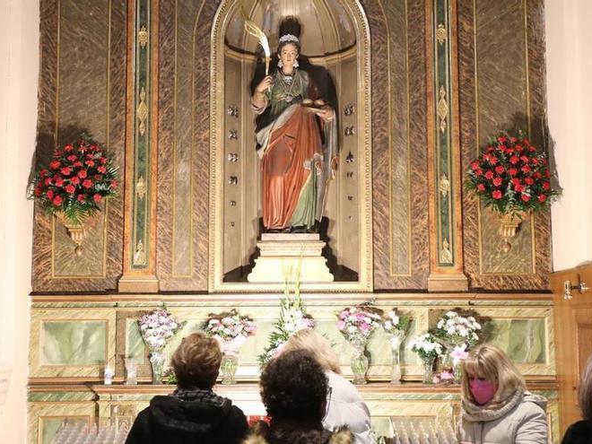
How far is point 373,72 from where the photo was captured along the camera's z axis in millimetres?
9252

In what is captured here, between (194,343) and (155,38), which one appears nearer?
(194,343)

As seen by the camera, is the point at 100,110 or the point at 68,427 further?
the point at 100,110

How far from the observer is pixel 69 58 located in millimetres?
9120

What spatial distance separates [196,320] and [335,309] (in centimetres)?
135

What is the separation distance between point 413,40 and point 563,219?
7.58 ft

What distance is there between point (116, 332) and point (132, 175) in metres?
1.55

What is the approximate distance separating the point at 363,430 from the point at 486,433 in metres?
0.59

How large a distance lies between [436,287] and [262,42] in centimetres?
310

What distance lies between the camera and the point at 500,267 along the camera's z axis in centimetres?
891

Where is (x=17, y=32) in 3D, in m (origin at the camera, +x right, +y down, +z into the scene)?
(-2.62, -1.78, 8.51)

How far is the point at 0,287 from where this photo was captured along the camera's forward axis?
8265 mm

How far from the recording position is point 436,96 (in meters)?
9.10

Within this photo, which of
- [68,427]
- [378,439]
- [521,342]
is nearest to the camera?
[68,427]

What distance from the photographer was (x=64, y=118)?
9.05m

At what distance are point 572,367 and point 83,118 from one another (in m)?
5.21

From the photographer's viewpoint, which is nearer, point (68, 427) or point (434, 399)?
point (68, 427)

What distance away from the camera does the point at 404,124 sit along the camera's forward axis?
9.15 meters

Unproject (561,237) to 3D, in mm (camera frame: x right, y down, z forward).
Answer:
(2529, 146, 8784)

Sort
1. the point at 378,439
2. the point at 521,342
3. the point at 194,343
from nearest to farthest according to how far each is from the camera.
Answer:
1. the point at 194,343
2. the point at 378,439
3. the point at 521,342

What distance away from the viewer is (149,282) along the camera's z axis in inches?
348

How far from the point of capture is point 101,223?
8943mm

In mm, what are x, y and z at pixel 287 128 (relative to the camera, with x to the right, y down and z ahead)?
(-88, -964, 9431)
